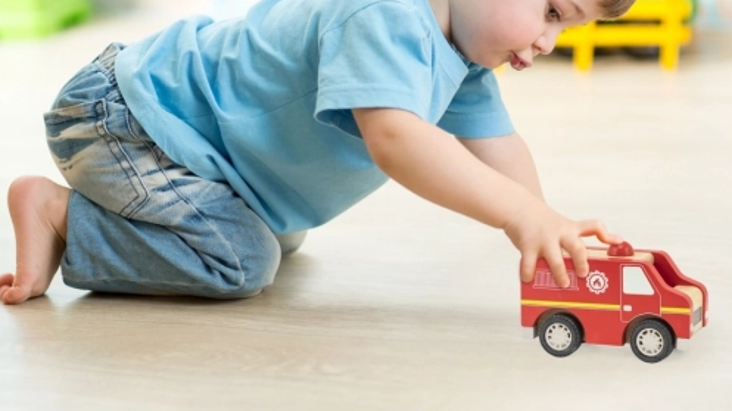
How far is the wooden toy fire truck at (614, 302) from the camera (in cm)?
157.3
